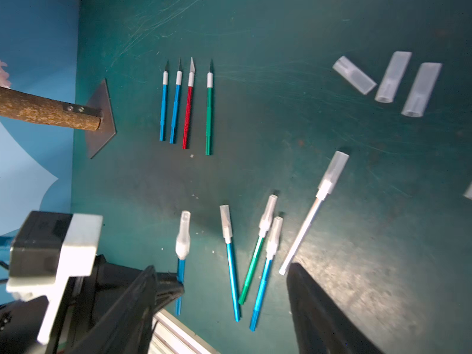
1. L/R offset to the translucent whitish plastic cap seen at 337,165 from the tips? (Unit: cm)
right 11.7 centimetres
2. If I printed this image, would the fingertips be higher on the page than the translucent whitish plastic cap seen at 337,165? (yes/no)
no
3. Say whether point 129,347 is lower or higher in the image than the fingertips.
lower
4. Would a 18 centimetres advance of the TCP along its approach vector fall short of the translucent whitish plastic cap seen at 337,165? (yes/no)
no
